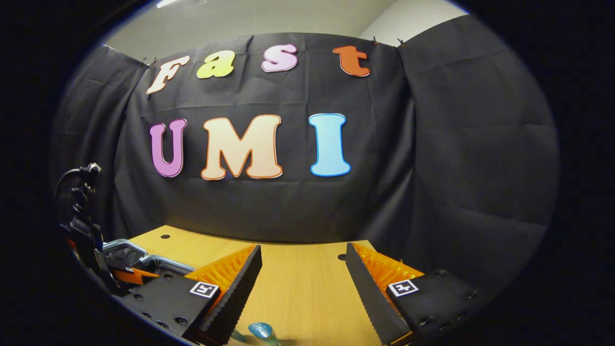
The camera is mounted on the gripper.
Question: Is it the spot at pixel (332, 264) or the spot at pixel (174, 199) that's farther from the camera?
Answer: spot at pixel (174, 199)

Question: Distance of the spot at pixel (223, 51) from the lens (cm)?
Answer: 72.1

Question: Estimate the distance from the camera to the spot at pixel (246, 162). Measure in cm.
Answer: 74.7

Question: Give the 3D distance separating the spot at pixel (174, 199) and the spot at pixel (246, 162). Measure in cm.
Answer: 47.5

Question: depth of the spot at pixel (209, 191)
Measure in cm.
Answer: 72.0

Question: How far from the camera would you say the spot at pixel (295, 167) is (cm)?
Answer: 76.8

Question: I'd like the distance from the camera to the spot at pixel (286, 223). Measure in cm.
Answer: 76.7

